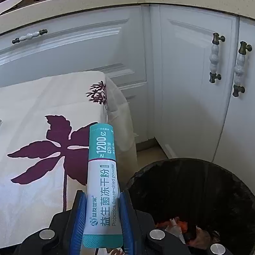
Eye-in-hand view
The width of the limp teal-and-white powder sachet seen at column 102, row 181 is 2.1 centimetres.
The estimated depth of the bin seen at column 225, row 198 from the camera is 35.8 centimetres.
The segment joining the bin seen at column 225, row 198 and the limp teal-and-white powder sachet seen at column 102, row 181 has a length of 36.0 centimetres.
